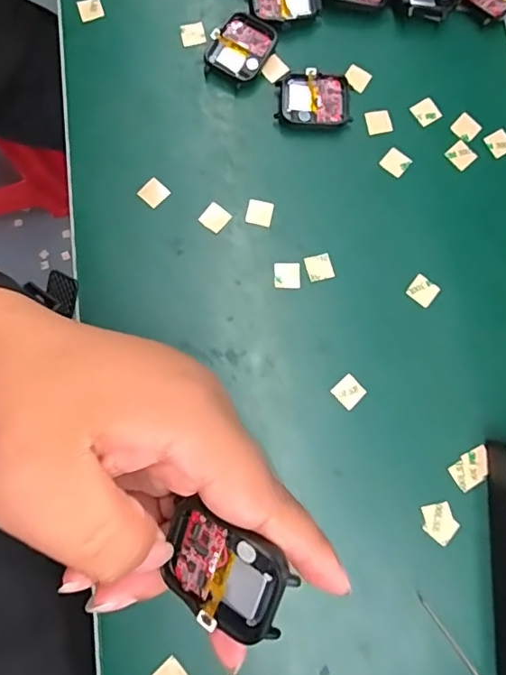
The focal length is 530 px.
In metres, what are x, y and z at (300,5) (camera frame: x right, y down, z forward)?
(0.032, -0.223, 0.339)

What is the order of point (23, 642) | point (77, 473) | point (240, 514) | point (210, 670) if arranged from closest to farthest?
point (77, 473) → point (240, 514) → point (23, 642) → point (210, 670)

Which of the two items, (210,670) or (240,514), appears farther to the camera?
(210,670)

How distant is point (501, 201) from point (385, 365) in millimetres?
129

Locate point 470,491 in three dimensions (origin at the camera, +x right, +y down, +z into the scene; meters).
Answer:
(0.123, 0.086, 0.317)

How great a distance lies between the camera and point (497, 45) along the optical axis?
1.135ft

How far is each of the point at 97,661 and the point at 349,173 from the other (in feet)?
1.034

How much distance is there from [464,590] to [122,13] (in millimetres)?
413

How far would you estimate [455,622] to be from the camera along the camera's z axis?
0.306 meters

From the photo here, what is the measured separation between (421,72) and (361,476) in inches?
10.32

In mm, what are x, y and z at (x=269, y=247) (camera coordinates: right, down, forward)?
(10, -56, 322)

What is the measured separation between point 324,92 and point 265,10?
7.0cm

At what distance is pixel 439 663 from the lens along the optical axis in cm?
30.5

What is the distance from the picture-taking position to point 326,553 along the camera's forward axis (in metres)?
0.185

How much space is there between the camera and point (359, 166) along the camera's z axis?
334 mm

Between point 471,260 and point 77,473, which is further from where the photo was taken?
point 471,260

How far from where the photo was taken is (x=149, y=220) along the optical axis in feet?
1.053

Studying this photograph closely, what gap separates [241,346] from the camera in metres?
0.315

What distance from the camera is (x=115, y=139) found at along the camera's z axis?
32.6cm

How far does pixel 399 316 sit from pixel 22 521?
0.244m

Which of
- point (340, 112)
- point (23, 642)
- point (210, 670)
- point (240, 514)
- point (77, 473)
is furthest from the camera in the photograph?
point (340, 112)

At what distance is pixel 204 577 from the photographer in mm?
189
